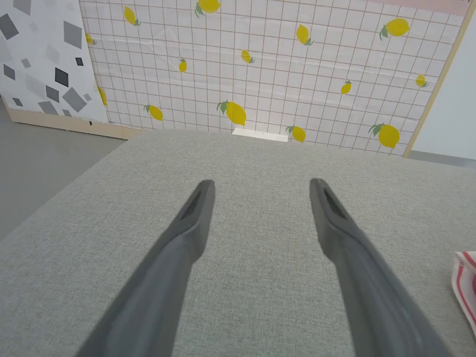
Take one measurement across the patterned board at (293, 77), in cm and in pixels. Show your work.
Actual size ≈ 126.4 cm
Edges: (95, 77), (438, 77)
Apparent size = 438 - 95 = 343 px
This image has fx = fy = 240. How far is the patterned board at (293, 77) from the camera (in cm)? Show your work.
Depth = focal length · actual size / apparent size = 240 · 126.4 / 343 = 88.4 cm
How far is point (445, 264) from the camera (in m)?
0.24
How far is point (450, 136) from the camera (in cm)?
105.6
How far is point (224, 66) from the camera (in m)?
0.87
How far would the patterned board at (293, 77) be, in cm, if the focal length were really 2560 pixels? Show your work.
Depth = focal length · actual size / apparent size = 2560 · 126.4 / 343 = 943.4 cm
